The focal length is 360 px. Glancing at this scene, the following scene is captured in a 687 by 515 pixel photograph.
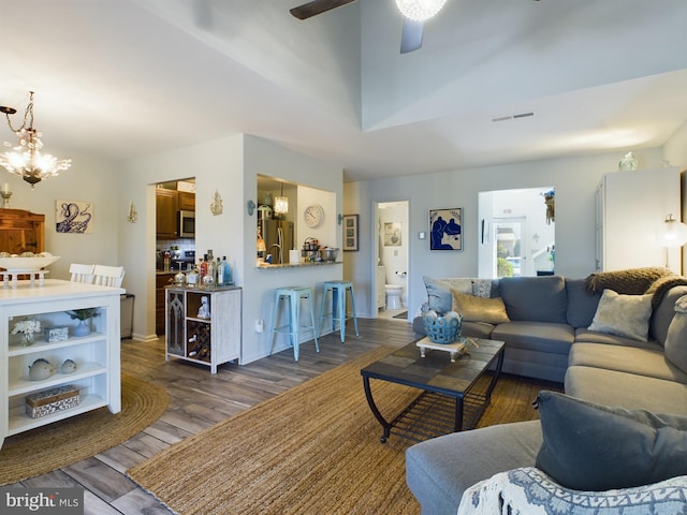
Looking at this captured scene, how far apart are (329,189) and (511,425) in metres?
4.08

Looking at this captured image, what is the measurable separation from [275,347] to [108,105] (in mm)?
2786

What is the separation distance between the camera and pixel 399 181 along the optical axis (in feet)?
19.5

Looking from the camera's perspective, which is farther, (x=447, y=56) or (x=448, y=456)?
(x=447, y=56)

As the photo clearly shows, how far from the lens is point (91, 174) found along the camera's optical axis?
181 inches

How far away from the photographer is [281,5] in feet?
8.63

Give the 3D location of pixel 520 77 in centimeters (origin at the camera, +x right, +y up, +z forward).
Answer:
(142, 145, 288)

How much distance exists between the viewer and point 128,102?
2848 millimetres

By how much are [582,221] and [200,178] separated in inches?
187

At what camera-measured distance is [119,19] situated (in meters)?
1.82

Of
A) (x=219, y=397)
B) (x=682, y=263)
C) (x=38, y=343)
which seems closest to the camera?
(x=38, y=343)

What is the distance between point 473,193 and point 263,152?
3.18 metres

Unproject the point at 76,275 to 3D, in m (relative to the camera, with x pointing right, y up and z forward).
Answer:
(-2.41, -0.16, 3.24)

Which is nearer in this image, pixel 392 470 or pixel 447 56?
pixel 392 470

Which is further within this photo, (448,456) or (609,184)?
(609,184)

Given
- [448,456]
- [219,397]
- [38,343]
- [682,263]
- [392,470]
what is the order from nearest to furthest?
[448,456]
[392,470]
[38,343]
[219,397]
[682,263]

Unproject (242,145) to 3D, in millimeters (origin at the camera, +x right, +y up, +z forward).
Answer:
(-1036, 1146, 3658)

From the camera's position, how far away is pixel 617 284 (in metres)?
3.22

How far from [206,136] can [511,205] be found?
6123mm

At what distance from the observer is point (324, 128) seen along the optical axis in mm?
3510

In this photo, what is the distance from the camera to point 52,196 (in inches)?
167

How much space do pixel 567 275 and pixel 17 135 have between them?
634 centimetres

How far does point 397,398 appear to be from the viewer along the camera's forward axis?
2.74m
